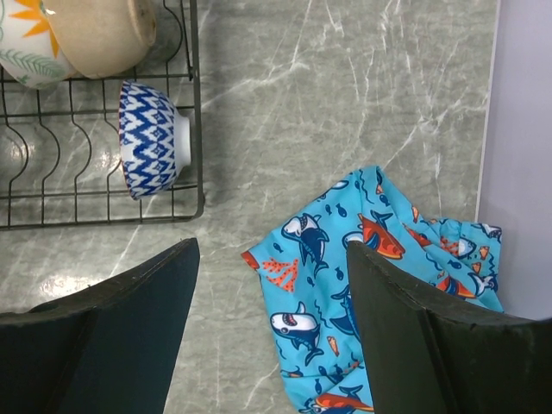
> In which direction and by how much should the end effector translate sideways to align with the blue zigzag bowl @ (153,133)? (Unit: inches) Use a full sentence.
The lateral shift required before the jaws line up with the blue zigzag bowl @ (153,133) is 4.3 inches to the left.
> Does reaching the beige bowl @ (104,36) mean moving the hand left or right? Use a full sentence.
With the gripper as reference, the beige bowl @ (104,36) sits to the left.
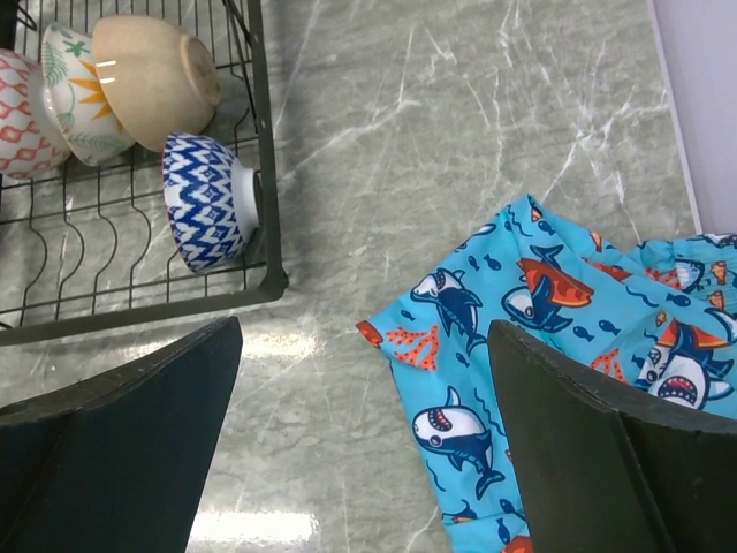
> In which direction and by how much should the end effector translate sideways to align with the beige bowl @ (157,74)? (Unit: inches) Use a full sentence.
The lateral shift required before the jaws line up with the beige bowl @ (157,74) is 6.9 inches to the left.
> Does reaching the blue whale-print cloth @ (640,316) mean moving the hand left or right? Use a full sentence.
With the gripper as reference, the blue whale-print cloth sits to the right.
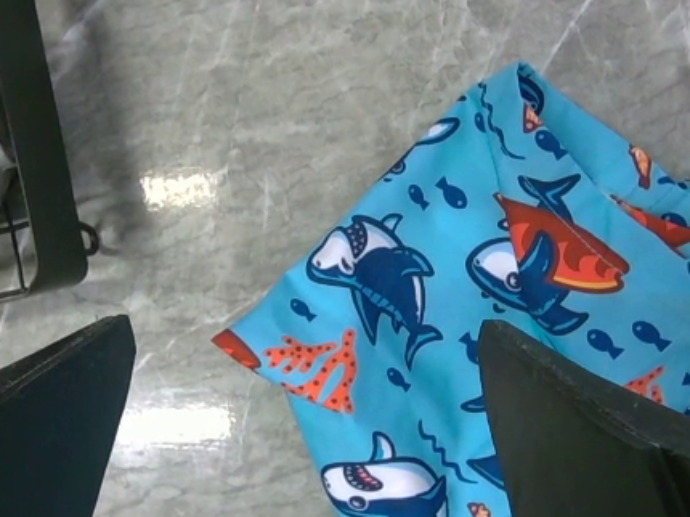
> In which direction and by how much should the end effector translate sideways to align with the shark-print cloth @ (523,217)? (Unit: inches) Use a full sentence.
The lateral shift required before the jaws line up with the shark-print cloth is 3.7 inches to the right.
